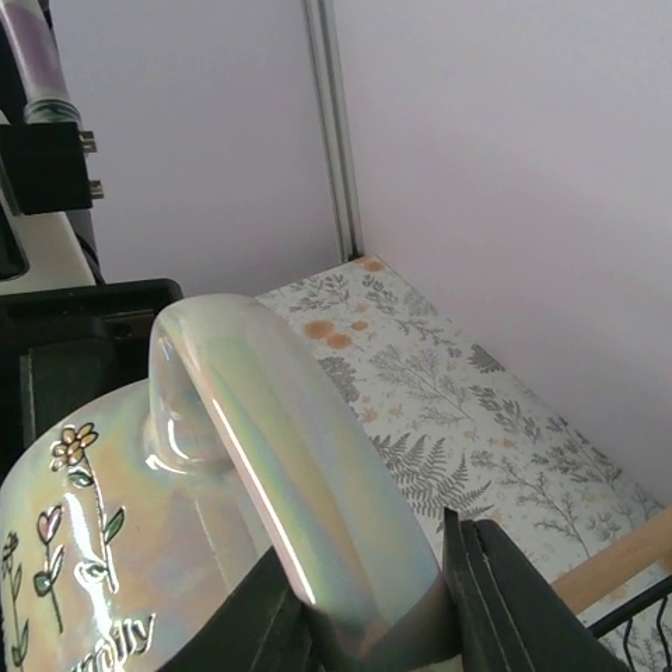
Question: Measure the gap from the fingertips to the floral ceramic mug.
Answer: 3.7 cm.

